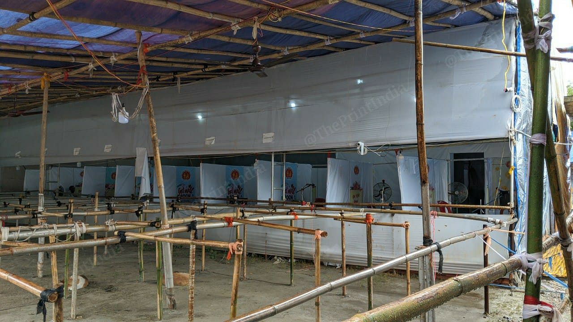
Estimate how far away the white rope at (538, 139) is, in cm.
171.6
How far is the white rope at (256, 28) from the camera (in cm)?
609.0
